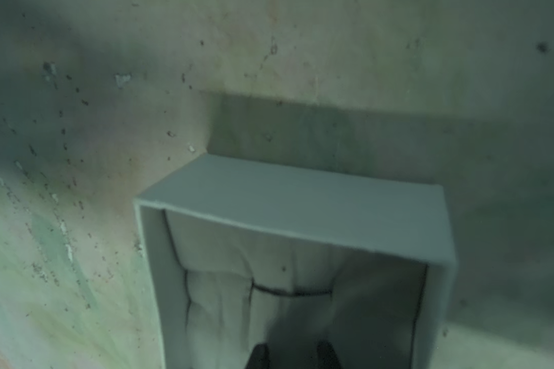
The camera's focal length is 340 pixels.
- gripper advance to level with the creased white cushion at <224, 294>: 1.1 cm
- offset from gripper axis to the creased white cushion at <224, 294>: Left: 1.8 cm, up: 1.1 cm
